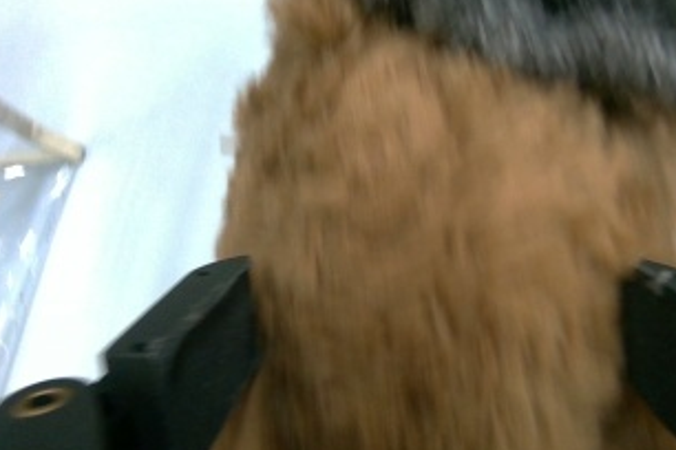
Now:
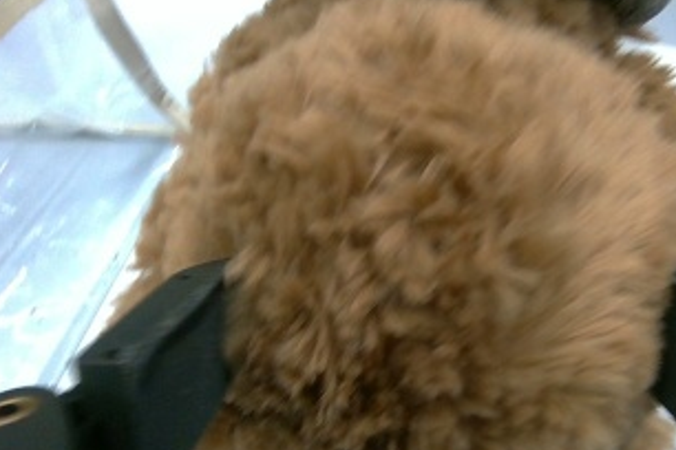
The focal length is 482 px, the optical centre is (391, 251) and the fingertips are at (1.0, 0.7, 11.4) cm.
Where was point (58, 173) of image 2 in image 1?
out of view
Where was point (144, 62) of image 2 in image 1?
out of view
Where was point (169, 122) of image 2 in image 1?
[43, 151]
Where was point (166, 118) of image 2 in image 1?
[39, 148]
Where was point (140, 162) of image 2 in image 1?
[23, 197]
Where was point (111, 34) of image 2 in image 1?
out of view
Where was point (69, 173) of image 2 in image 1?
out of view
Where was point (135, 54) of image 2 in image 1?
out of view
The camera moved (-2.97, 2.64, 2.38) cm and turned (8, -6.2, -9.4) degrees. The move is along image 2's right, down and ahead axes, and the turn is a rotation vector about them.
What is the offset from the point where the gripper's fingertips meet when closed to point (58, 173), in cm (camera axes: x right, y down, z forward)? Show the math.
In image 1: out of view, so can't triangulate
Depth by eye ~ 26.0 cm
Right of the camera ~ -18.2 cm
Down from the camera ~ -4.3 cm
From the fingertips = (right, down, depth) - fingertips = (-18.2, -4.3, 26.0) - (1.0, 0.7, 11.4) = (-19.2, -5.0, 14.6) cm
Between the fingers? no
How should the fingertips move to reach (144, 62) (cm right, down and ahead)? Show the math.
In image 1: out of view, so can't triangulate
Depth by eye ~ 21.8 cm
Right of the camera ~ -11.3 cm
Down from the camera ~ -8.7 cm
From the fingertips = (right, down, depth) - fingertips = (-11.3, -8.7, 21.8) - (1.0, 0.7, 11.4) = (-12.3, -9.4, 10.4) cm
Between the fingers? no
